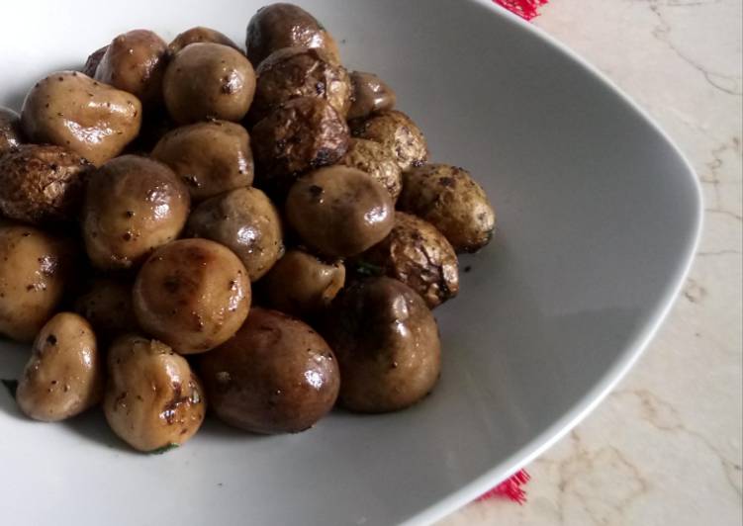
Operator: From where this photo was taken, how far away is the whole button mushroom at pixel (192, 295) in centimetres? Digits only.
Robot: 29.3
Operator: the baby potato at pixel (271, 376) how wide
(in centimetres) Digits only.
Robot: 3.0
Operator: I'm wondering whether the whole button mushroom at pixel (192, 295) is less wide than 6 centimeters.
Robot: Yes.
